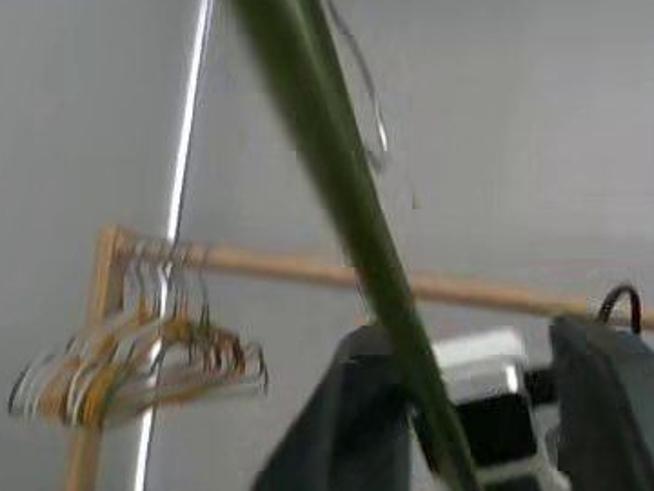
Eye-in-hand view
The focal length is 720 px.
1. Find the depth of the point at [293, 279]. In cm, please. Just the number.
85.2
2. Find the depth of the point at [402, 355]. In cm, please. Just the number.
7.2
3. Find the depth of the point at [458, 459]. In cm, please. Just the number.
8.1
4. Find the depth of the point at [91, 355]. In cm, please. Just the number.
76.3
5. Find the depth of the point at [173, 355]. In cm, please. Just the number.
82.5
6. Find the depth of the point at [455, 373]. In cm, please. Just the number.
23.5
